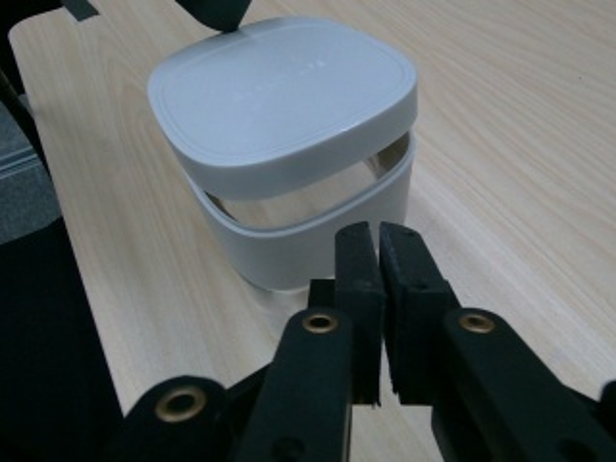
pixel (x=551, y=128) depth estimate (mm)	271
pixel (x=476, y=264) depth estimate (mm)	220
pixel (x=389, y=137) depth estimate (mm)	116
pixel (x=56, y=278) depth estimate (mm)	321
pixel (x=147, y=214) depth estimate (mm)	261
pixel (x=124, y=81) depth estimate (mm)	338
